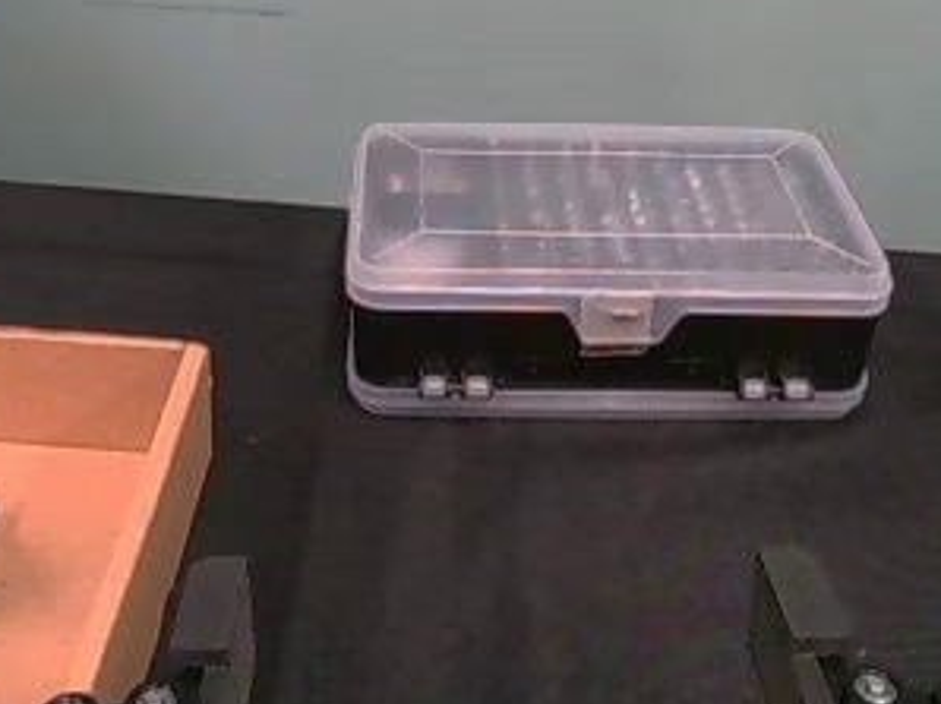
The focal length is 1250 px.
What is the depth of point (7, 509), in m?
0.33
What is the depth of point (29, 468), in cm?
34.6
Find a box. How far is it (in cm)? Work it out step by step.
Location: (541, 269)
Edge pixels: (345, 269), (888, 269)
Span in pixels = 888 - 345 = 543 px
Real span ~ 15.5 cm
Distance from the camera = focal length * real span / span in pixels = 1250 * 15.5 / 543 = 35.7 cm
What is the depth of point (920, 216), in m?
0.74
